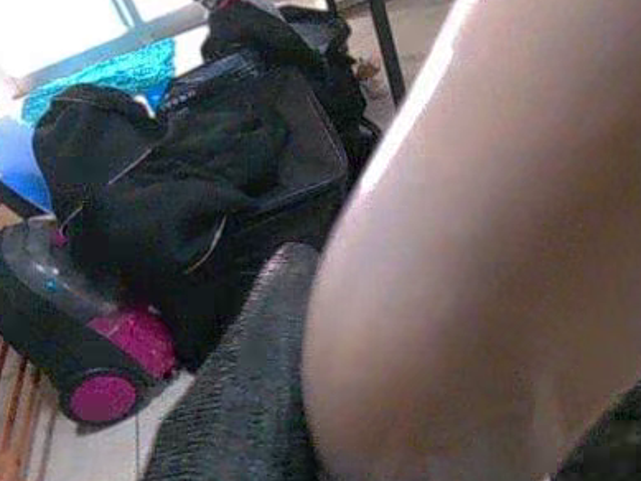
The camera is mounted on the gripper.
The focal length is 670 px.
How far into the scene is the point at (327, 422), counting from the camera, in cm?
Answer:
Somewhere near 6.4 cm.
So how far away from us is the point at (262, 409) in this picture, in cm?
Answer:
It's roughly 6.5 cm from the lens.
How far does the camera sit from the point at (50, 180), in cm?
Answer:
94.5 cm.
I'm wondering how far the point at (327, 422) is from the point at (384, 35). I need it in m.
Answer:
About 1.048 m, straight-line.
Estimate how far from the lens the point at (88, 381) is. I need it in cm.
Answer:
Roughly 94.8 cm from the viewpoint.
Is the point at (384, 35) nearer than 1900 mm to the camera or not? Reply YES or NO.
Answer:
YES
